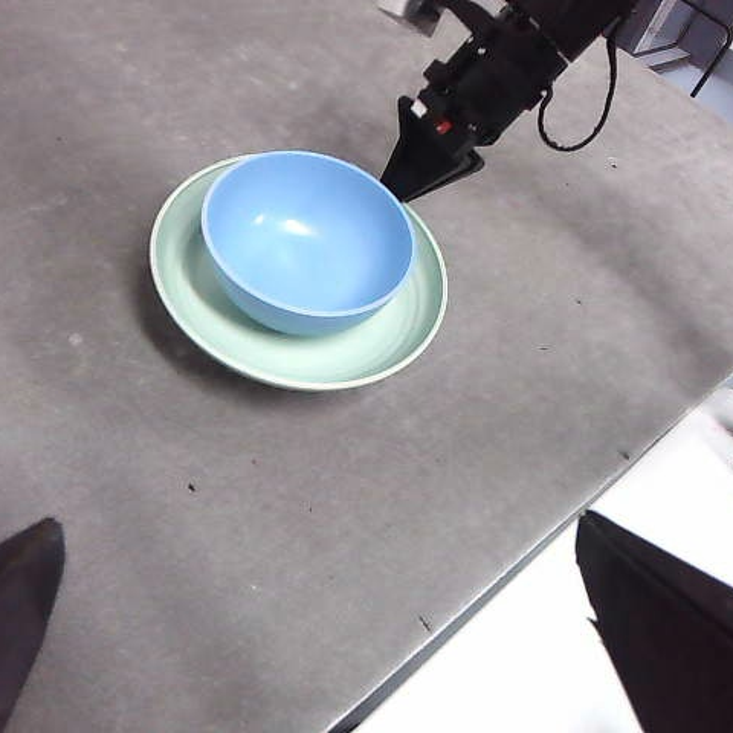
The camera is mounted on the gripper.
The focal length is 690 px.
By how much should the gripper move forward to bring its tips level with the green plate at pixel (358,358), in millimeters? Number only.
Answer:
348
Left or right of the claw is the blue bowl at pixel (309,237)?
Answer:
left
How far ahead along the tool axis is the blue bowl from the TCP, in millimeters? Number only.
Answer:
421
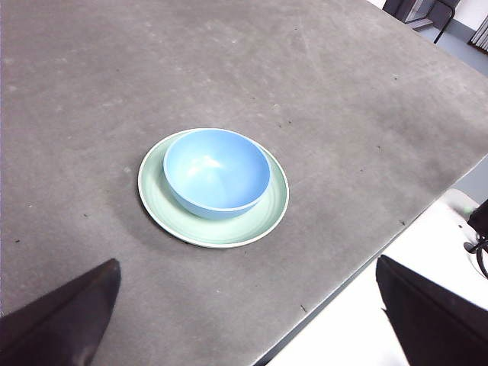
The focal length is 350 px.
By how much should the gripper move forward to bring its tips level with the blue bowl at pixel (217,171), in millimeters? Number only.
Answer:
362
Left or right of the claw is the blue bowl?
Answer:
left
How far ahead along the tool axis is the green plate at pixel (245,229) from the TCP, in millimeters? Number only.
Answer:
295
